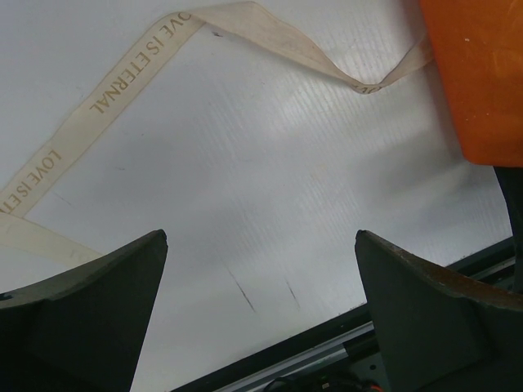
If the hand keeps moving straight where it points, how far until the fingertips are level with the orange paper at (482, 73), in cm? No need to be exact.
12
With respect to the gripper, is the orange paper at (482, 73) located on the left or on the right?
right
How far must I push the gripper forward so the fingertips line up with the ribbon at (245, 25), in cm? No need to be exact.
17
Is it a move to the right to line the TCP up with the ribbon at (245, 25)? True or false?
False.
